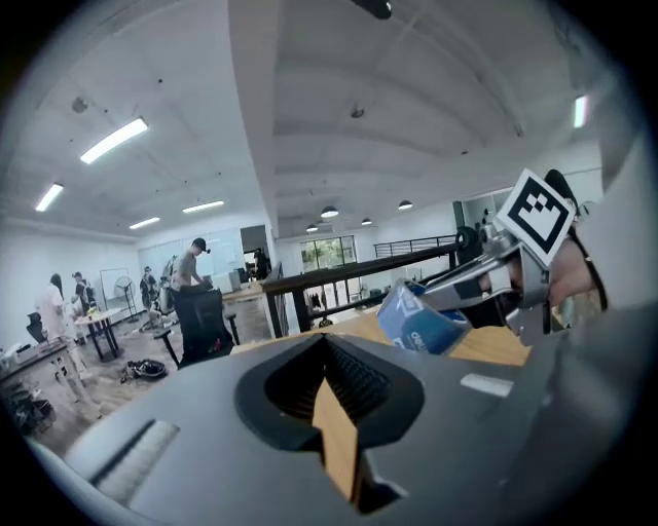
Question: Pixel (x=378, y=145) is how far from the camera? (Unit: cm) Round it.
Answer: It's about 348 centimeters away.

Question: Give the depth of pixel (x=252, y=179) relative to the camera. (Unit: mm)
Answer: About 4111 millimeters.

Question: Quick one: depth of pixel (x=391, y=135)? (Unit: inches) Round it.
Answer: Depth: 122 inches.

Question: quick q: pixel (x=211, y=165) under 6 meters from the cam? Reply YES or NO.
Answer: YES

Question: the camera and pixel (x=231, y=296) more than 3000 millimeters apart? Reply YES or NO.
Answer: NO

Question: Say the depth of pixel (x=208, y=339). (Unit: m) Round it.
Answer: The camera is 1.18 meters from pixel (x=208, y=339).

